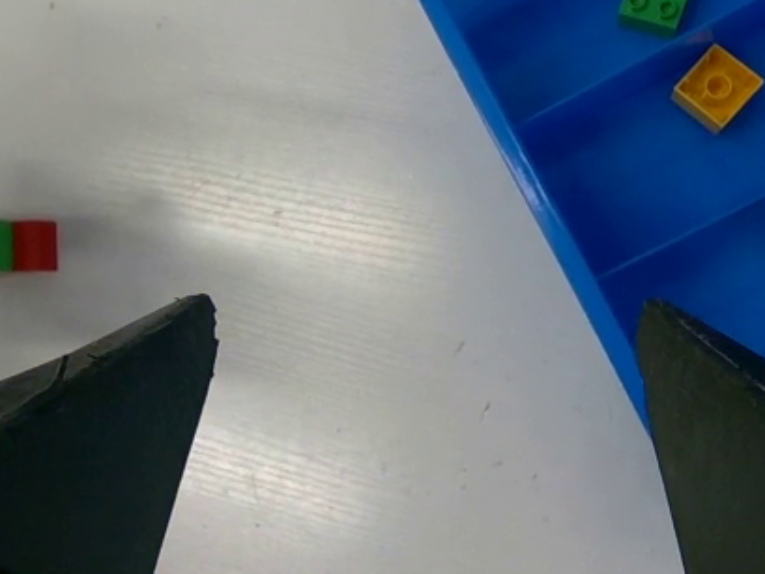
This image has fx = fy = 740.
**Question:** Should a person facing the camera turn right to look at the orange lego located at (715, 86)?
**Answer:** No

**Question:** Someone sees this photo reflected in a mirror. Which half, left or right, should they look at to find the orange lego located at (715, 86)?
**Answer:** Left

